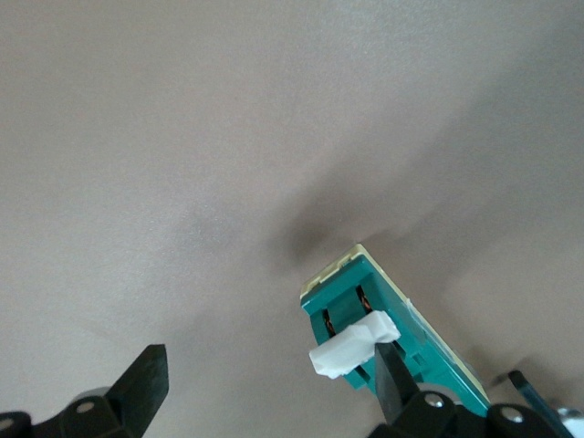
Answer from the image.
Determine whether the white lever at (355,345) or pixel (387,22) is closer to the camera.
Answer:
The white lever at (355,345) is closer to the camera.
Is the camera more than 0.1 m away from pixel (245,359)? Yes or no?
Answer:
yes
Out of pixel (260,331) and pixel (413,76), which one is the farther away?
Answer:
That's pixel (260,331).
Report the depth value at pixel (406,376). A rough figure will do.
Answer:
About 0.12 m from the camera.
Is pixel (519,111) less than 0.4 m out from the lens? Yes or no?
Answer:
yes
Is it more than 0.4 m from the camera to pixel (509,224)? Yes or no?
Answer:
no
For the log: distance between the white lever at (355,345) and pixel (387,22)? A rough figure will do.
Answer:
I get 0.16 m.
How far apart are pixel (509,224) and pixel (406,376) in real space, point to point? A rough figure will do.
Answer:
0.12 m
